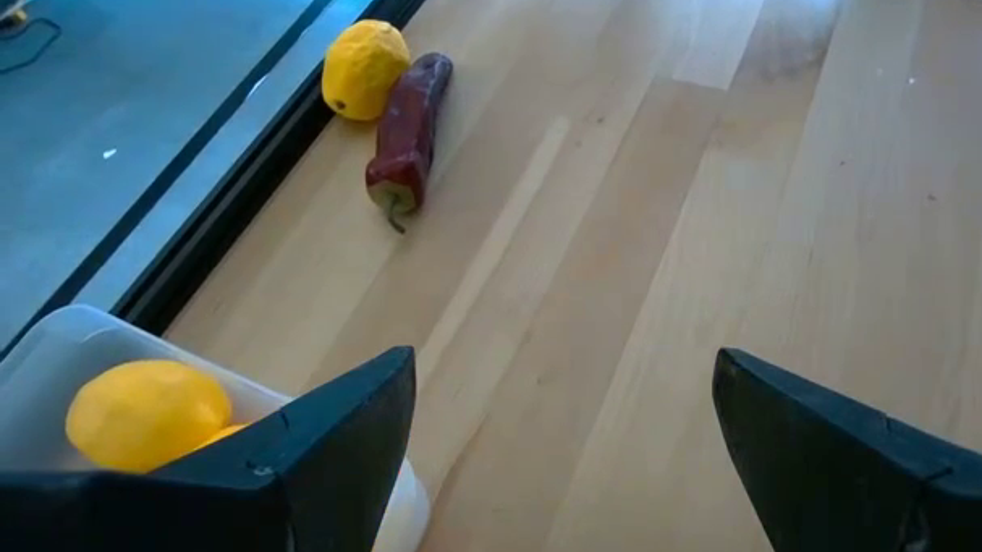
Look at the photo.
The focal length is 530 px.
> Does nudging the lemon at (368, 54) toward the right edge of the picture mean closing in on the brighter yellow fruit at (149, 410) sideways? Return JSON.
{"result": "no"}
> Would the lemon take up more of the picture if it were relocated to the brighter yellow fruit at (149, 410)'s position? Return JSON.
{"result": "yes"}
> Looking through the back of a transparency of this image, is the lemon on the left or right of the brighter yellow fruit at (149, 410)? Return JSON.
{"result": "left"}
